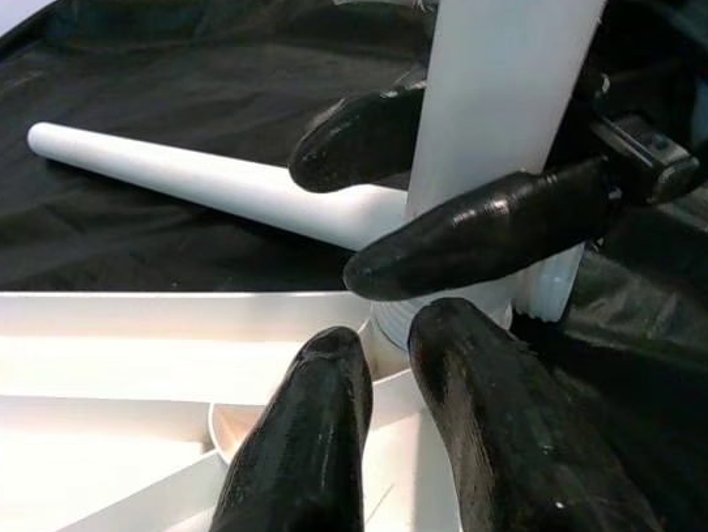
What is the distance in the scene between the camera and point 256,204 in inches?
11.16

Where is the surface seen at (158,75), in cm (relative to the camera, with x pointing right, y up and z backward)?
(-16.4, 16.0, -44.4)

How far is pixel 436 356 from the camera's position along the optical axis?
8.7cm

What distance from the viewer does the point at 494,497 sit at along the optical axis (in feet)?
0.20

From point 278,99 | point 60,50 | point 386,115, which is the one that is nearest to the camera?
point 386,115

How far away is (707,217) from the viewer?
260 mm

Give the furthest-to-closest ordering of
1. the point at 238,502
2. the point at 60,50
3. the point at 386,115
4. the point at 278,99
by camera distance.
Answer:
the point at 60,50, the point at 278,99, the point at 386,115, the point at 238,502

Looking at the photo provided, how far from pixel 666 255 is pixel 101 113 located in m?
0.39

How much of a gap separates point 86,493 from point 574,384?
190 mm

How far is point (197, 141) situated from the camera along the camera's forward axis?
0.36m

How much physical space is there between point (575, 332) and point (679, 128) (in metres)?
0.10

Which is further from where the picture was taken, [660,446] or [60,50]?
[60,50]

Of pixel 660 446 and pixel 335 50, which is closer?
pixel 660 446

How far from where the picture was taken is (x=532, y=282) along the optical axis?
217 millimetres

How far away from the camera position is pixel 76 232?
31.1cm

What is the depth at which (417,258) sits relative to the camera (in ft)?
0.46

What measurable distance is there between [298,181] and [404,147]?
40 mm

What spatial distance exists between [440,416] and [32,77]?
1.665 feet

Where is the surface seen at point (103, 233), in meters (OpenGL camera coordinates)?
(-0.147, 0.019, -0.309)

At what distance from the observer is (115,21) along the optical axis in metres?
0.50

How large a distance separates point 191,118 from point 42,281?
16.6 centimetres

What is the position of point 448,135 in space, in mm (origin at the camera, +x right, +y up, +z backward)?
(26, 36, -149)

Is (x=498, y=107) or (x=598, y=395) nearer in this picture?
(x=498, y=107)
